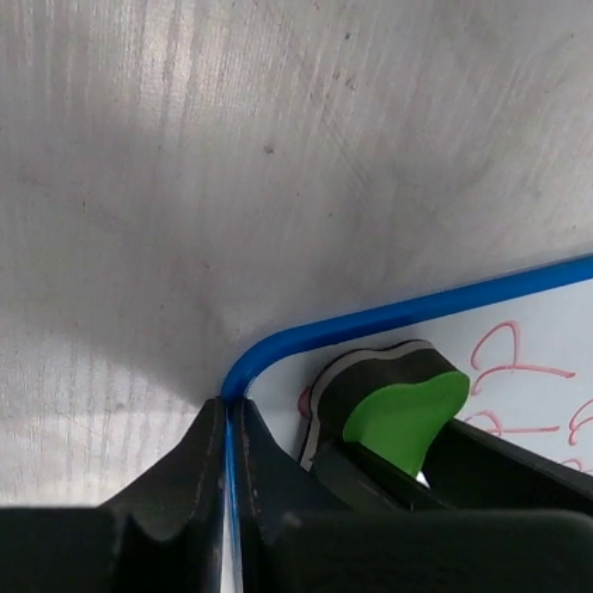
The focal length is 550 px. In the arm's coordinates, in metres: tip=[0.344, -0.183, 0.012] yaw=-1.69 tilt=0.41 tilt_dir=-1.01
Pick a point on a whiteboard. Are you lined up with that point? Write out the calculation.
Whiteboard: pixel (574, 366)
Where the gripper would land: (211, 401)
Offset right in the image ≈ 0.135 m
Offset up in the image ≈ -0.018 m (measured parallel to the ground, though from here the point appears above the landing spot)
Image right, in the arm's axes = (cos(yaw), sin(yaw)) = (cos(-1.69), sin(-1.69)) = (-0.119, -0.993)
Image up, in the arm's axes = (-sin(yaw), cos(yaw)) = (0.993, -0.119)
Move = offset right × image right + offset up × image up = 0.135 × (-0.119, -0.993) + (-0.018) × (0.993, -0.119) = (-0.034, -0.132) m
Goal = tip + move = (0.344, -0.183) + (-0.034, -0.132) = (0.310, -0.315) m
Length of the move = √((-0.034)² + (-0.132)²) = 0.136 m
Lined up (within 0.02 m)? 0.136 ≥ 0.02, so no
